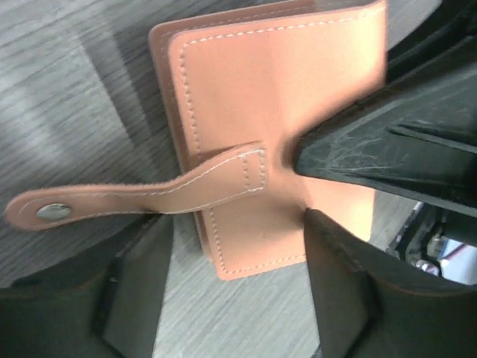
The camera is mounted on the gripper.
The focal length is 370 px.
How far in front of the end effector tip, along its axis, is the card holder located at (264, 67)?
Something like 13 mm.

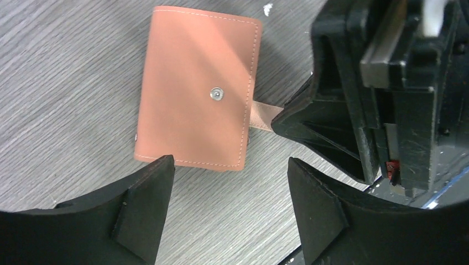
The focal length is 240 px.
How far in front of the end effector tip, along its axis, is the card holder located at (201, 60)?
Something like 57 mm.

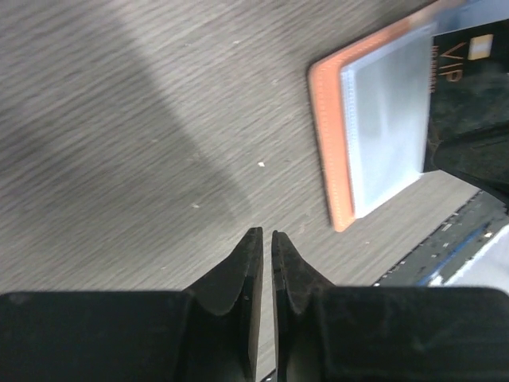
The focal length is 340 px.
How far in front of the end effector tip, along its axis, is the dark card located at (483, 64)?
Something like 77 mm.

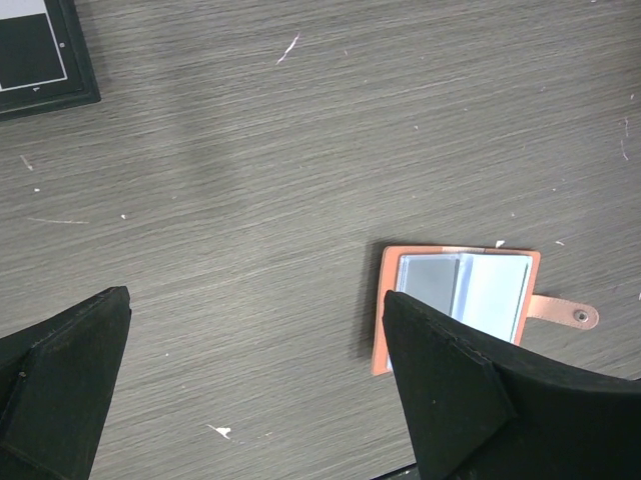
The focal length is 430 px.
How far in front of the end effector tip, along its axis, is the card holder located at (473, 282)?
Something like 124 mm.

